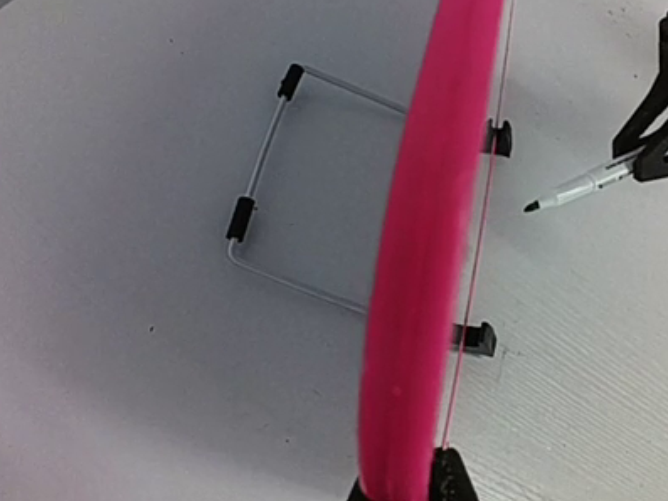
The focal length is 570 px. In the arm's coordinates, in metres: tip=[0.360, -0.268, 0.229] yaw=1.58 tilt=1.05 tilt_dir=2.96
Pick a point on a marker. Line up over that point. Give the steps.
Marker: at (609, 172)
Spot straight below the gripper: (289, 491)
Error right in the picture ≈ 0.118 m
Error up in the picture ≈ 0.136 m
Picture right, in the arm's axes = (cos(yaw), sin(yaw)) = (cos(1.58), sin(1.58)) = (-0.009, 1.000)
Picture up, in the arm's axes = (-sin(yaw), cos(yaw)) = (-1.000, -0.009)
Move = error right × picture right + error up × picture up = 0.118 × (-0.009, 1.000) + 0.136 × (-1.000, -0.009) = (-0.137, 0.117) m
Goal = tip + move = (0.360, -0.268) + (-0.137, 0.117) = (0.223, -0.151) m
Length of the move = √((-0.137)² + 0.117²) = 0.180 m
Lined up before the move (within 0.02 m)? 0.180 ≥ 0.02, so no
